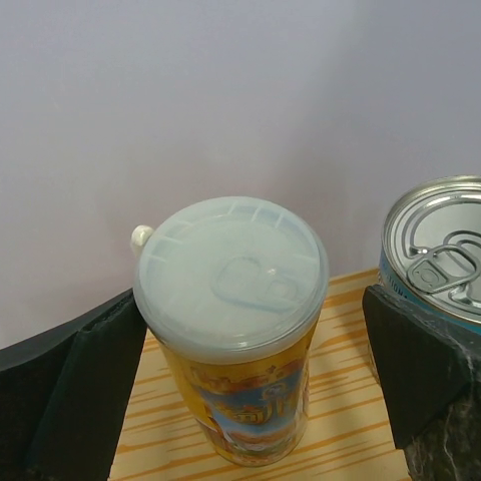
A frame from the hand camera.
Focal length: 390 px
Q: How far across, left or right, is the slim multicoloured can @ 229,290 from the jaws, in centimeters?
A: left by 0.9 cm
